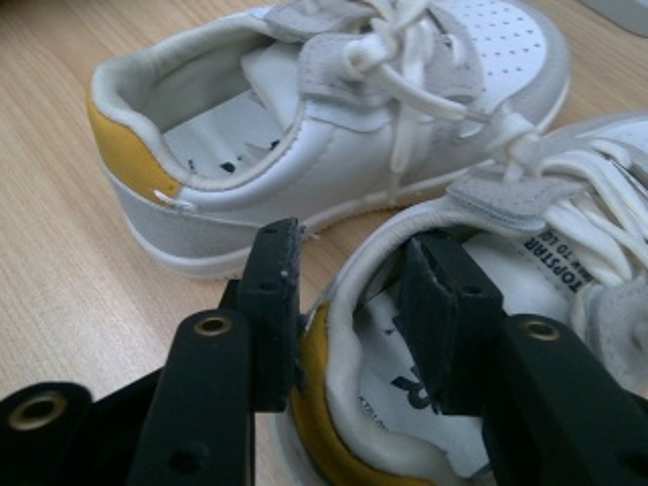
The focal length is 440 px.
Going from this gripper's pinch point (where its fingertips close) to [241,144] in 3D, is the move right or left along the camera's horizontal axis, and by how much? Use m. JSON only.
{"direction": "left", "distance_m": 0.033}

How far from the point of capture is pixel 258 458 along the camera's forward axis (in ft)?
0.403

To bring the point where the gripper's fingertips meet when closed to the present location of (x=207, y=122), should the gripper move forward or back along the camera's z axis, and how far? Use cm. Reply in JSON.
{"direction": "forward", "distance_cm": 3.4}

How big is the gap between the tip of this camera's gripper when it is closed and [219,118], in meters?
0.072

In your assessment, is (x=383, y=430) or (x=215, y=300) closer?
(x=383, y=430)

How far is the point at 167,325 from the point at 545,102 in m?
0.149

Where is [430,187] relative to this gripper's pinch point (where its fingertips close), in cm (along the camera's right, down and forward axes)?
(2.8, -2.4, 3.0)

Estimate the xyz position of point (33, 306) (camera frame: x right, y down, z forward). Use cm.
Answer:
(-10.5, 2.3, 15.6)

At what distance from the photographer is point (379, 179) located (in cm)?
13.1

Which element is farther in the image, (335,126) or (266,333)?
(335,126)

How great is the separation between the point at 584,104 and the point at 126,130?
0.172 meters

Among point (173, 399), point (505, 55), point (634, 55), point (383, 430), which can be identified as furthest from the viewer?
point (634, 55)

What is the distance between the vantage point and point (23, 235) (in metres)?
0.167

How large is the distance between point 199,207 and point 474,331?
0.230ft

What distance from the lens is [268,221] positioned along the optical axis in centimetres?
10.5

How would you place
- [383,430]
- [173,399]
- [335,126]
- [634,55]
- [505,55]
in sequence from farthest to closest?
1. [634,55]
2. [505,55]
3. [335,126]
4. [383,430]
5. [173,399]

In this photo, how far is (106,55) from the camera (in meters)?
0.200

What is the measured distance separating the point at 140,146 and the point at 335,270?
0.079 m

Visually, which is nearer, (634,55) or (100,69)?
(100,69)

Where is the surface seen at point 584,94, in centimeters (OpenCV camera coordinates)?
(10.6, -6.1, 18.1)

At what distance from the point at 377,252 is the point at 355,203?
47 millimetres

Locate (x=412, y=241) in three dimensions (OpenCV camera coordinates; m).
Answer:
(0.019, 0.000, 0.096)

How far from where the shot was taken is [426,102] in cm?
11.0

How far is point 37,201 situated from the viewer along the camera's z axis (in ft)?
0.564

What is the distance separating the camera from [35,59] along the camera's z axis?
0.200 metres

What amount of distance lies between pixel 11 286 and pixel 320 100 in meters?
0.137

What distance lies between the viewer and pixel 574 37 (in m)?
0.192
